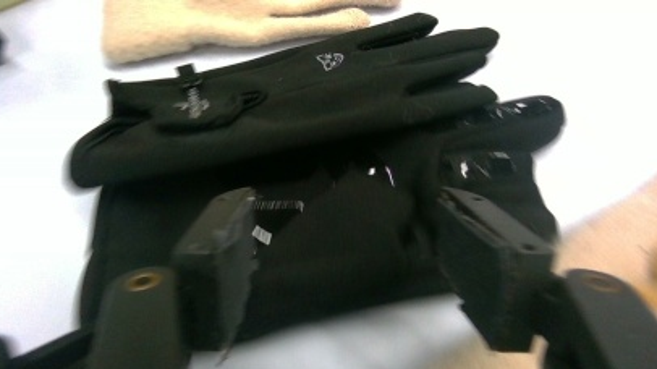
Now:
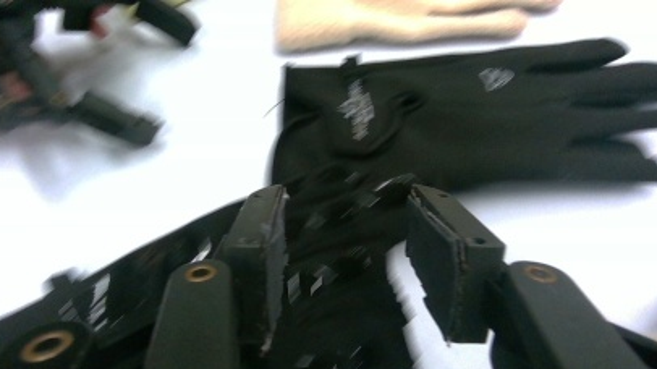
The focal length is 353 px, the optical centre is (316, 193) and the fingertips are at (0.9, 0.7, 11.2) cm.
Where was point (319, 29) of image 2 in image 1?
[149, 38]
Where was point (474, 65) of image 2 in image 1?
[311, 52]
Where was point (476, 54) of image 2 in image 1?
[312, 44]
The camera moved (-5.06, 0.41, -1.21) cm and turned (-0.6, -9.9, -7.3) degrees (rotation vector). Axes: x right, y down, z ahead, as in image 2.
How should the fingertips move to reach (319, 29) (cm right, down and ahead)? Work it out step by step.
Match in image 1: (149, 38)
Lens distortion: small
Corrected for the turn = (149, 38) rotated by (0.6, 9.9, 7.3) degrees = (237, 28)
Disparity in x = 237 - 319 = -82 px
Pixels from centre = 237 - 316 = -79 px
Depth = (focal length * move right - pixels from centre * move ahead) / disparity = (353 * (-5.06) - (-79) * (-1.21)) / (-82) = (-1786.18 - 95.59) / (-82) = -1881.77 / (-82) = 22.9 cm
Right of the camera = (x - centre x) * depth / focal length = (319 - 316) * 22.9 / 353 = 0.2 cm
Down from the camera = (y - centre y) * depth / focal length = (29 - 193) * 22.9 / 353 = -10.6 cm
Offset = (right, down, depth) - fingertips = (0.2, -10.6, 22.9) - (0.9, 0.7, 11.2) = (-0.7, -11.3, 11.7) cm
Between the fingers? no
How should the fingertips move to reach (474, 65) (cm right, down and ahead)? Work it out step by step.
Match in image 1: (311, 52)
Lens distortion: small
Corrected for the turn = (311, 52) rotated by (0.6, 9.9, 7.3) degrees = (391, 50)
Disparity in x = 391 - 474 = -83 px
Pixels from centre = 391 - 316 = 75 px
Depth = (focal length * move right - pixels from centre * move ahead) / disparity = (353 * (-5.06) - 75 * (-1.21)) / (-83) = (-1786.18 - (-90.75)) / (-83) = -1695.43 / (-83) = 20.4 cm
Right of the camera = (x - centre x) * depth / focal length = (474 - 316) * 20.4 / 353 = 9.1 cm
Down from the camera = (y - centre y) * depth / focal length = (65 - 193) * 20.4 / 353 = -7.4 cm
Offset = (right, down, depth) - fingertips = (9.1, -7.4, 20.4) - (0.9, 0.7, 11.2) = (8.2, -8.1, 9.2) cm
Between the fingers? no
